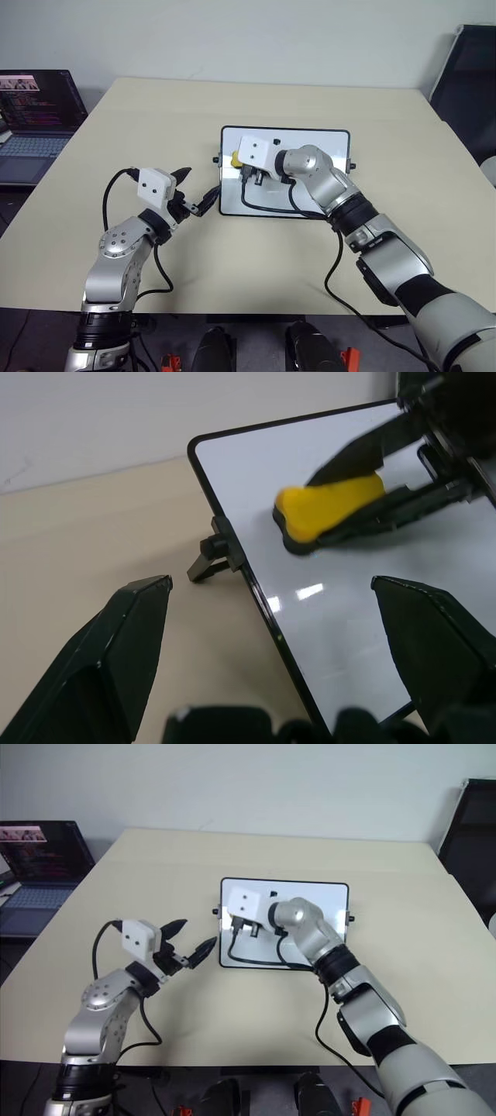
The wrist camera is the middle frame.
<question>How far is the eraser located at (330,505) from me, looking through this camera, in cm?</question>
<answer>around 16.6 cm</answer>
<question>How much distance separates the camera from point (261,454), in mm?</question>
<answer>around 212 mm</answer>
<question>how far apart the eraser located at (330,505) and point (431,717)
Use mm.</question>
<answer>around 115 mm</answer>
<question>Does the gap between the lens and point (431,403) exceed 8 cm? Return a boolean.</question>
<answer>true</answer>
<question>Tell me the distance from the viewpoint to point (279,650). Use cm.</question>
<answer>around 15.9 cm</answer>
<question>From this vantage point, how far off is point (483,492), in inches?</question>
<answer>around 5.5 in</answer>
